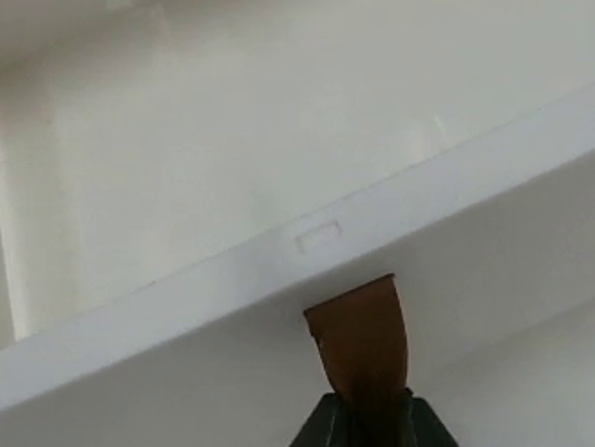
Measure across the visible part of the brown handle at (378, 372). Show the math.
Real size ~ 1.6 cm
Edge pixels: (333, 387), (407, 363)
Size in pixels = sqrt((407 - 333)**2 + (387 - 363)**2) = 78 px
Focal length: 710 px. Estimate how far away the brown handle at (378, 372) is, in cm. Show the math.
Depth = focal length * real size / size in pixels = 710 * 1.6 / 78 = 14.6 cm
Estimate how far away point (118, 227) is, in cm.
23.7
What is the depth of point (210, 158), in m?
0.239
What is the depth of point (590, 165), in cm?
13.8
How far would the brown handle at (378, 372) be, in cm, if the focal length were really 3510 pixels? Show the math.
Depth = focal length * real size / size in pixels = 3510 * 1.6 / 78 = 72.0 cm
